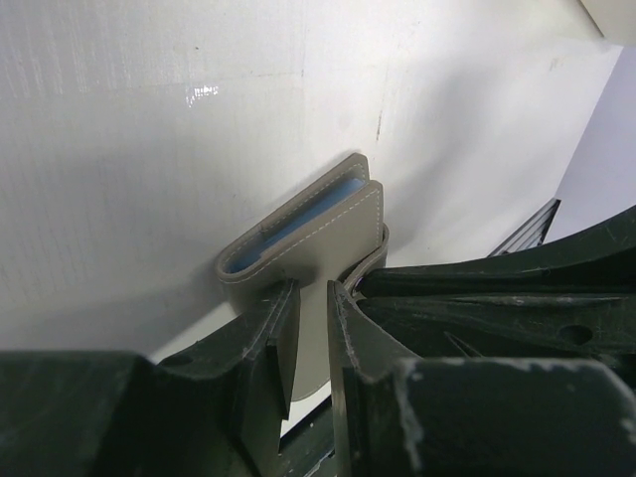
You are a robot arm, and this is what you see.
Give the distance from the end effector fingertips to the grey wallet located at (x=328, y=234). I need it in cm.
2.1

